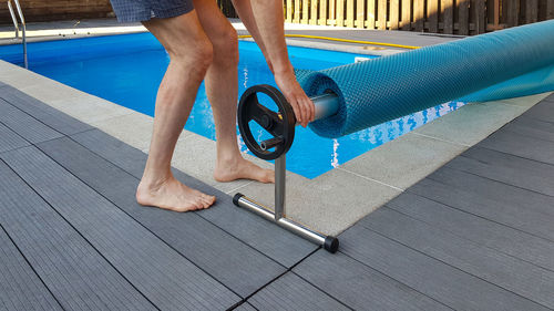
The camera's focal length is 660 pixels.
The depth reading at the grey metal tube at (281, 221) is 2.11 m.
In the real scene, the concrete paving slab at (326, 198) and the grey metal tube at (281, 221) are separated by 0.25 m, point to point.
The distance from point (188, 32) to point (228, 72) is 0.31 m.
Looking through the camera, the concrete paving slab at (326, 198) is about 2.30 m away.
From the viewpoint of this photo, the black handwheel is 1.98 m away.
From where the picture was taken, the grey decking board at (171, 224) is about 2.16 m away.
